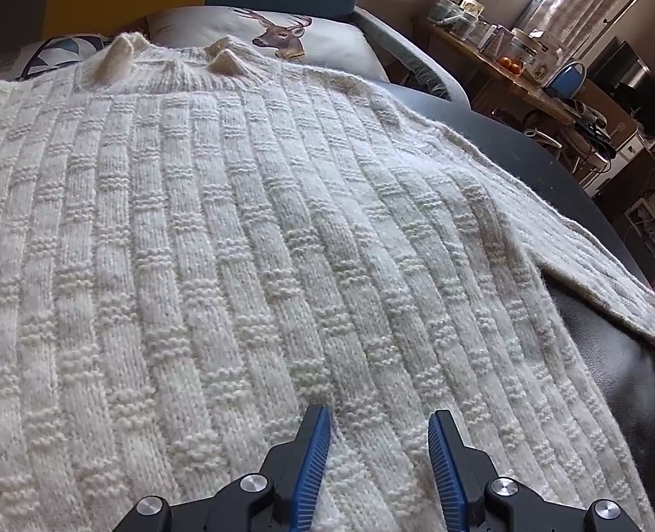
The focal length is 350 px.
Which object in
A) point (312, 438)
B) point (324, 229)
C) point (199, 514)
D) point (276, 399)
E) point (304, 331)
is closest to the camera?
point (199, 514)

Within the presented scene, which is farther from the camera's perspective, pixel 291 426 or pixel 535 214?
pixel 535 214

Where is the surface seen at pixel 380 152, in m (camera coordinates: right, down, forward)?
(0.038, -0.087, 0.259)

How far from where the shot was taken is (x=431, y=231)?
20.2 centimetres

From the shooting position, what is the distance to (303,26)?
24.32 inches

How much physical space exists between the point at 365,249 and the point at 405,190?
67 millimetres

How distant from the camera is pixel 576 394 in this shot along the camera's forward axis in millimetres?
164

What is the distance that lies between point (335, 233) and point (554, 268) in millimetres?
196

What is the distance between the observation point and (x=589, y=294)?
0.259 m

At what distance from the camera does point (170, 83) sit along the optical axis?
0.227m

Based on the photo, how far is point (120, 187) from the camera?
0.524ft

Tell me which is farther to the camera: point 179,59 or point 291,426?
point 179,59

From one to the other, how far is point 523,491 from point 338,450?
6.9 centimetres

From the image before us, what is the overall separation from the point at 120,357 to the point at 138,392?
1.5 cm

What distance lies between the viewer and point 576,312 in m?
0.243

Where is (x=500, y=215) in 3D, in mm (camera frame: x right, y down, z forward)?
(116, -38, 220)

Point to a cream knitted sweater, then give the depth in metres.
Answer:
(217, 243), 0.159 metres

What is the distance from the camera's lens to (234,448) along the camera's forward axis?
0.103 metres

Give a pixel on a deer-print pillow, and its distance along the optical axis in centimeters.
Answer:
[275, 34], 58.0 centimeters
